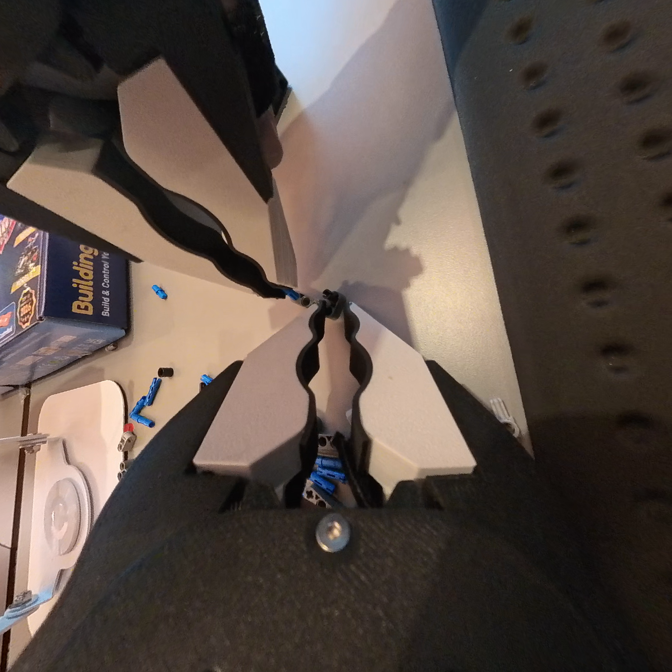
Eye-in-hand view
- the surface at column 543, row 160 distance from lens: 10.4 cm
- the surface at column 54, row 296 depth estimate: 21.0 cm
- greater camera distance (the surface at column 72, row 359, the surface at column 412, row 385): the surface at column 72, row 359
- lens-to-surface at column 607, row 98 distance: 9.7 cm
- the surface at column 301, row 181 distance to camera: 18.2 cm
